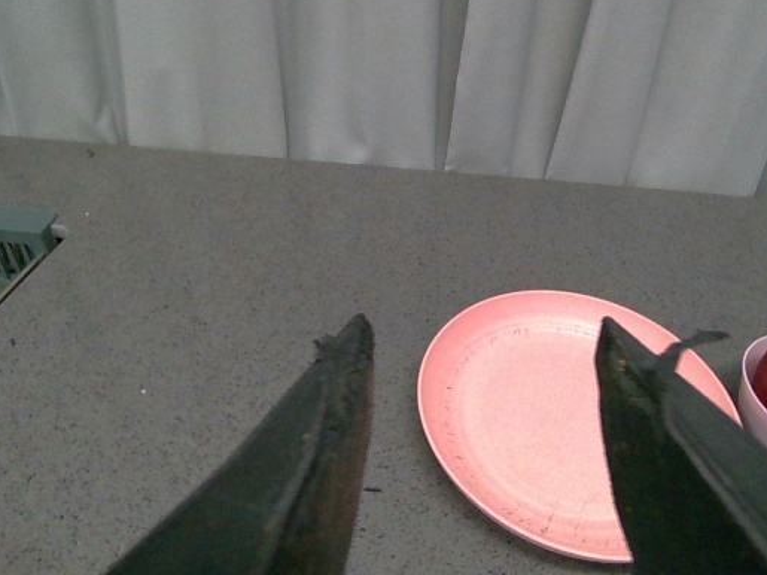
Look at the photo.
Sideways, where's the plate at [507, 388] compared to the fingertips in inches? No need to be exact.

2 to the right

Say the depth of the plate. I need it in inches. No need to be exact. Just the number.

18

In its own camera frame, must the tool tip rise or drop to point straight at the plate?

down

